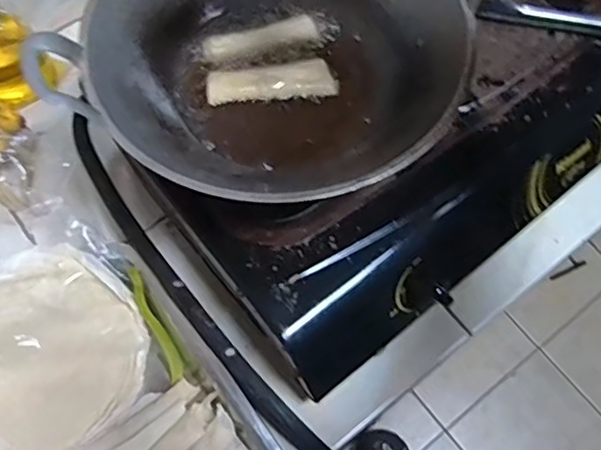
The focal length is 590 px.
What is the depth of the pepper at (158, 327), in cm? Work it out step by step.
Endpoints: (130, 267), (182, 379)
Real size ≈ 12.0 cm
Size in pixels = √((182 - 130)² + (379 - 267)²) = 123 px
Distance = focal length × real size / size in pixels = 590 × 12.0 / 123 = 57.6 cm
